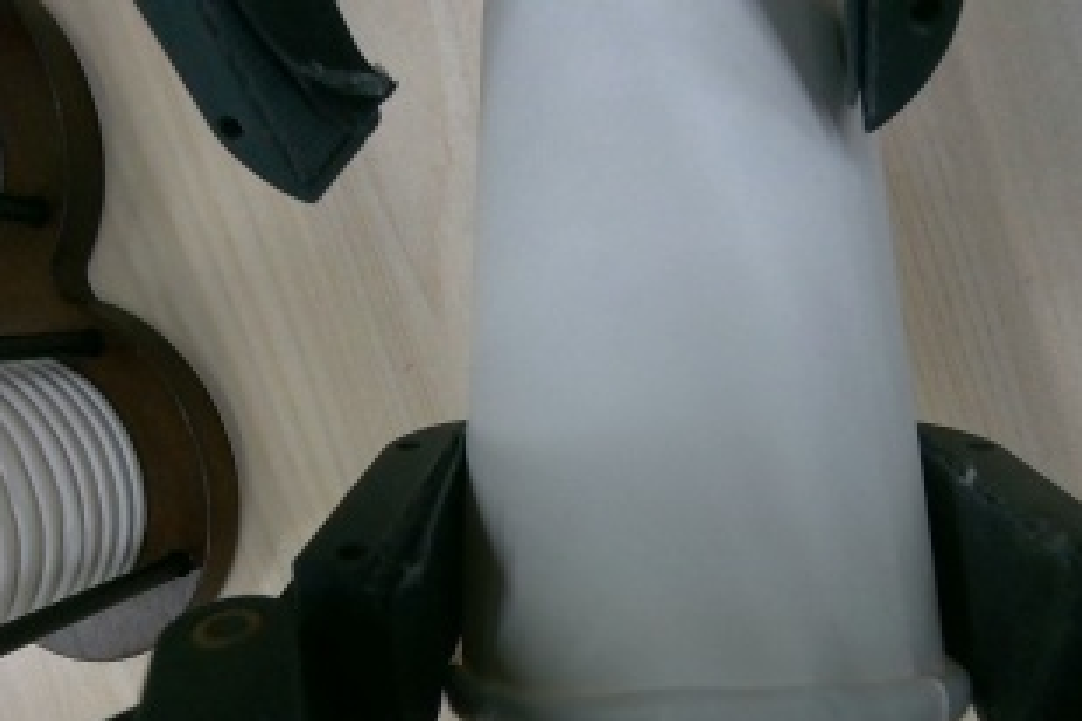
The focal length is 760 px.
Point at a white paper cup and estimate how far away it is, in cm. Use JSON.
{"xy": [695, 383], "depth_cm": 6.5}
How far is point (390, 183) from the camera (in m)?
0.19
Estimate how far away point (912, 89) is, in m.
0.07
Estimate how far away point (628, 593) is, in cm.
6.1
